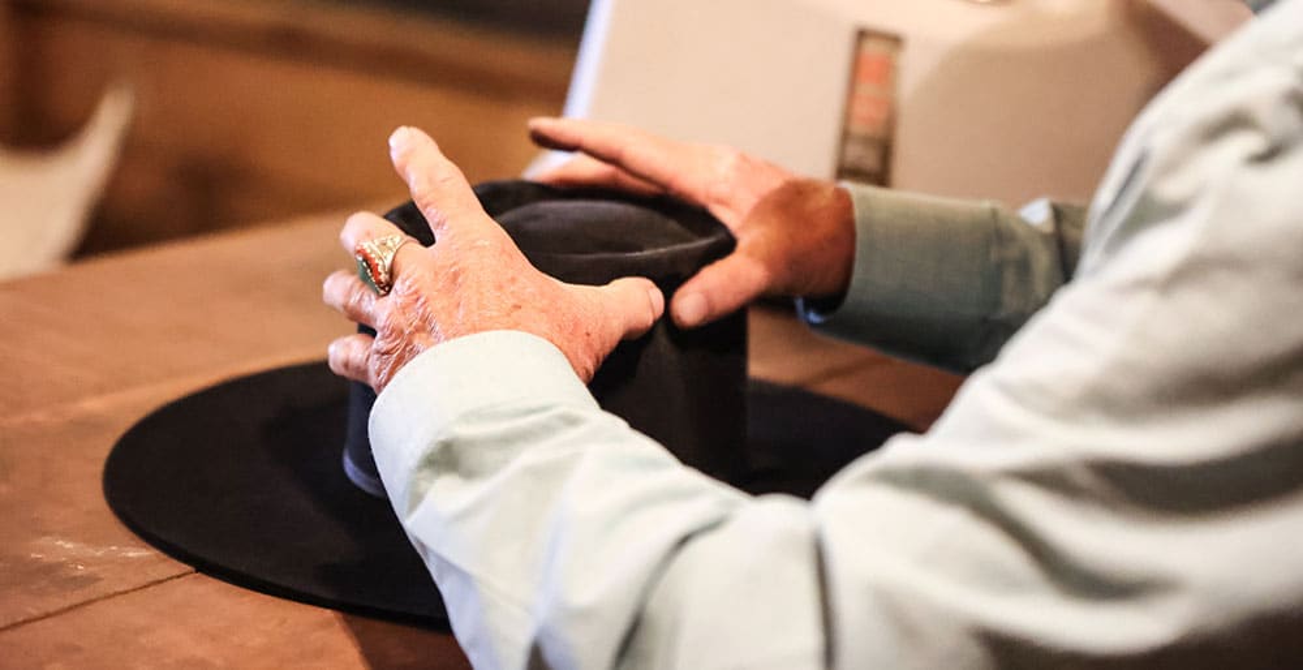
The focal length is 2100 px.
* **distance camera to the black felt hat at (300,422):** 1.09 metres.
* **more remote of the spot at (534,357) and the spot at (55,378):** The spot at (55,378).
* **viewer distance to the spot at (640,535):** 0.81 metres.
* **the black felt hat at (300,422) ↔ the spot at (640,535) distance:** 0.33 metres.
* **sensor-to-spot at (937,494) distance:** 0.79 metres.
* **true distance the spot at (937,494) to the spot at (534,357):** 0.18 metres.
